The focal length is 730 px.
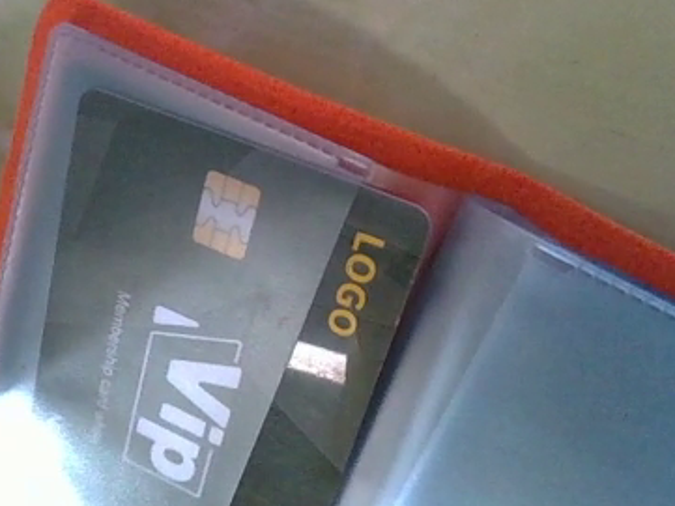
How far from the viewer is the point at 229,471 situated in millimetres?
106

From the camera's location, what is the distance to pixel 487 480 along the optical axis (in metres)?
0.093

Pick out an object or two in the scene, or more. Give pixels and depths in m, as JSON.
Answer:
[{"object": "dark card", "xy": [219, 329], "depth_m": 0.102}]

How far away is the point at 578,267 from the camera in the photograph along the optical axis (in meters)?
0.085

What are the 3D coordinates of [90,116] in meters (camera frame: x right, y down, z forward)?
(-0.037, -0.020, 0.106)

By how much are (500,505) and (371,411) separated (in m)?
0.020

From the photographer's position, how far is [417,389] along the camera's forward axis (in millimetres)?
96

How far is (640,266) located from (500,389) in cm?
2.2

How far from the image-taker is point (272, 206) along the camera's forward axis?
0.099m

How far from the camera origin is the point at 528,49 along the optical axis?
9.7 centimetres

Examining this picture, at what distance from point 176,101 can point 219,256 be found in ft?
0.075

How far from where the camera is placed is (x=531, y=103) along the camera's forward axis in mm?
98

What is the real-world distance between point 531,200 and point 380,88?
1.16 inches

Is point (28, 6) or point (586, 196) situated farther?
point (28, 6)

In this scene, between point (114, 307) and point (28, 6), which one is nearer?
point (114, 307)

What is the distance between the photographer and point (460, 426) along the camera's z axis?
0.093 m

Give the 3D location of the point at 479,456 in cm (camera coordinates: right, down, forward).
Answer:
(1.8, 2.6, 9.3)
